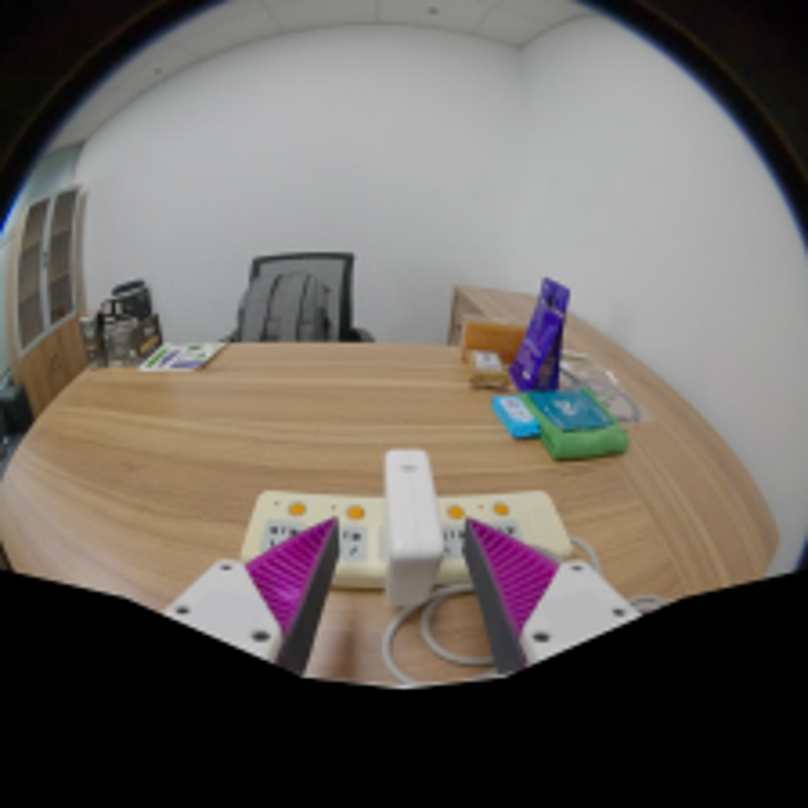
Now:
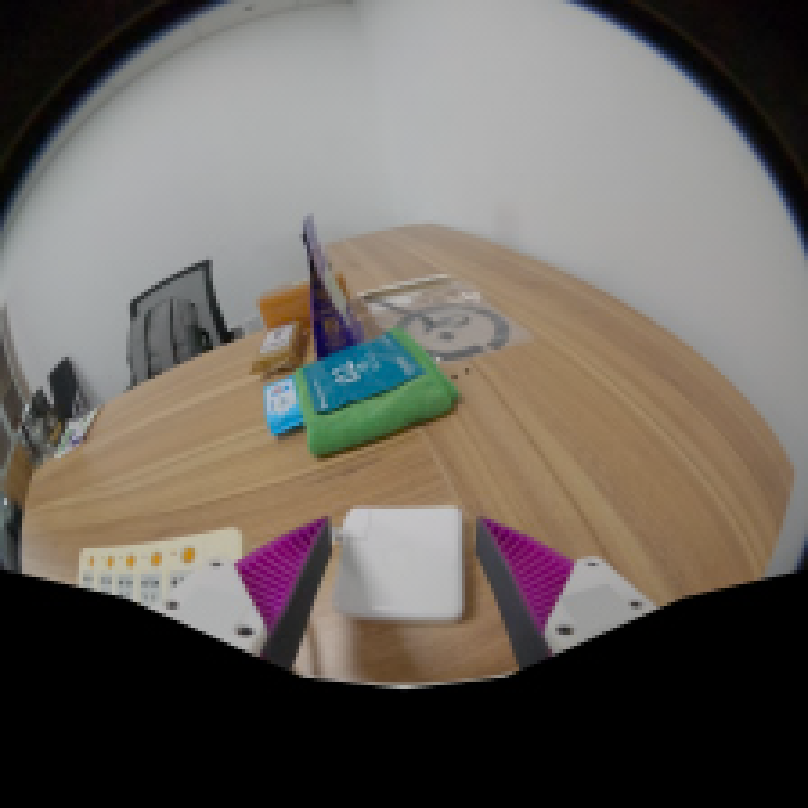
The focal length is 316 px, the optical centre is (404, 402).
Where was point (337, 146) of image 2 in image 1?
[481, 196]
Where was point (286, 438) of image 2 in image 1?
[523, 441]
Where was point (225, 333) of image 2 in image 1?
[348, 329]
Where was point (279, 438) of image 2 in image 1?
[517, 439]
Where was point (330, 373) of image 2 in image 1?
[553, 404]
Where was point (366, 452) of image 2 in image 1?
[584, 465]
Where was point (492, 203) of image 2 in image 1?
[614, 304]
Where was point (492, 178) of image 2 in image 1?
[621, 283]
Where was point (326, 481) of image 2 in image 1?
[565, 477]
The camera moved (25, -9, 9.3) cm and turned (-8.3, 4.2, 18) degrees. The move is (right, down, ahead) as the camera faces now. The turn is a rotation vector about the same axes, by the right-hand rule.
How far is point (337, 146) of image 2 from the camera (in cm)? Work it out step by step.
Same point in image 1: (481, 196)
Lens distortion: too large to triangulate
Estimated depth ≈ 112.0 cm
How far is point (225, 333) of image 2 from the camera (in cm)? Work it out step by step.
Same point in image 1: (348, 329)
Lens distortion: too large to triangulate
Estimated depth ≈ 98.0 cm
